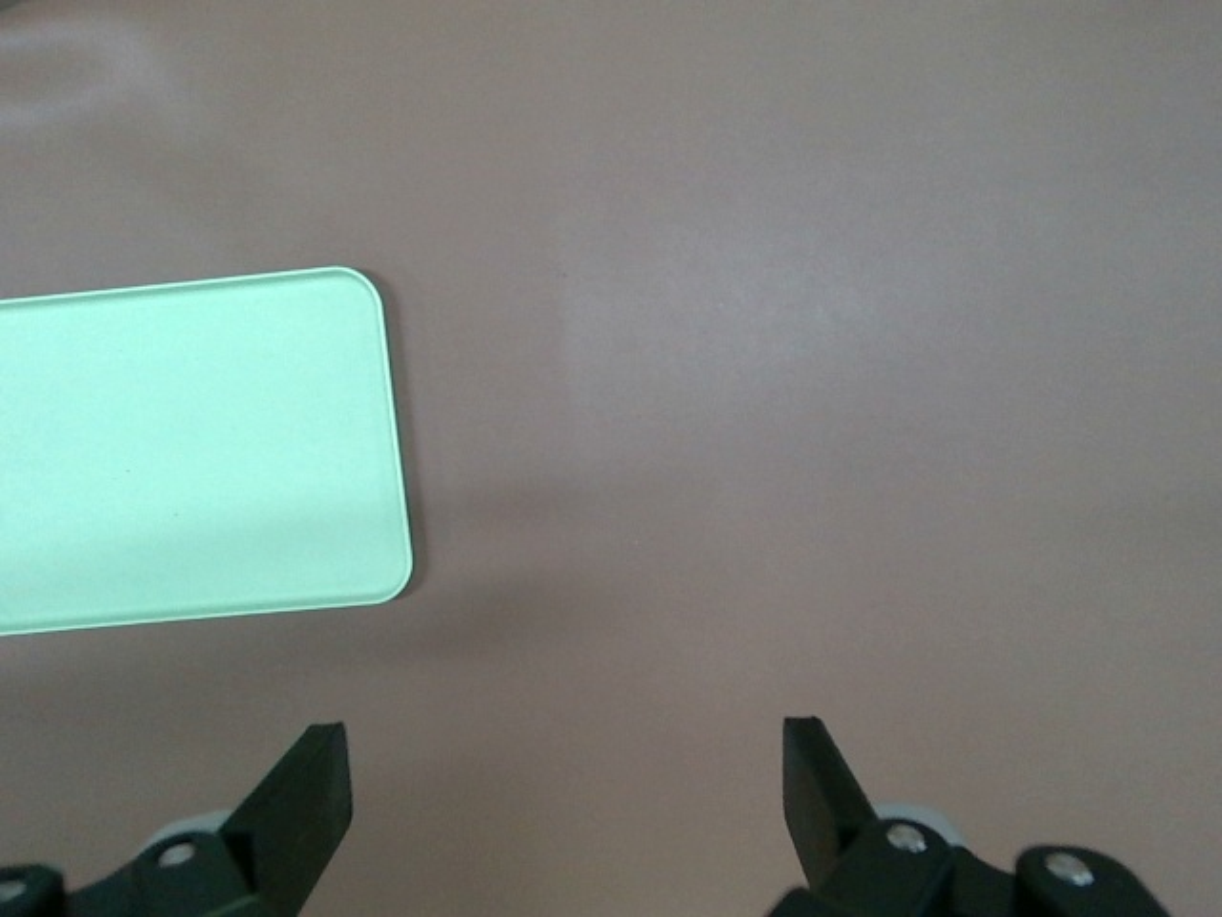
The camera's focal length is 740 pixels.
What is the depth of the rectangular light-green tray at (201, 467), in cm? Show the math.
Real size ≈ 26.7 cm
Edges: (180, 283), (208, 615)
Size in the image = √((208 - 180)² + (615 - 283)²) = 333 px
Distance = focal length · real size / size in the image = 740 · 26.7 / 333 = 59.3 cm
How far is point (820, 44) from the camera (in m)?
0.546
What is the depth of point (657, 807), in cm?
61.2
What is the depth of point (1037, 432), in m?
0.572
